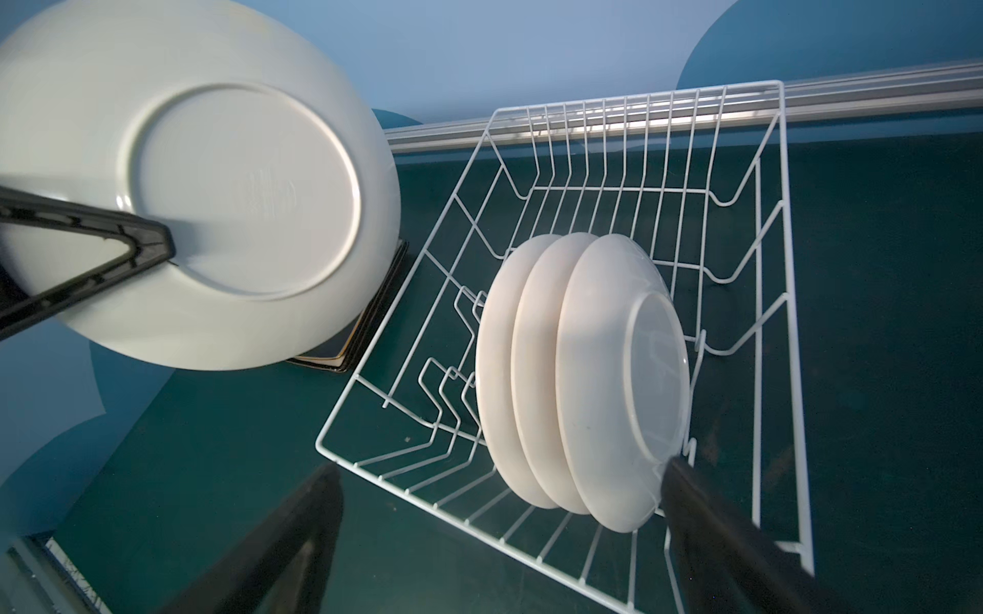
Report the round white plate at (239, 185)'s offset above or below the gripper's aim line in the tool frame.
1.8 inches up.
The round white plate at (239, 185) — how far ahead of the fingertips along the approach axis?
5.1 inches.
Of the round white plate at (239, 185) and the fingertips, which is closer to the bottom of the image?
The fingertips.
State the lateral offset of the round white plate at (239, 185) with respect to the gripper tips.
5.4 inches to the left.
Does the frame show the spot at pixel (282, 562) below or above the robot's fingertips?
Below.
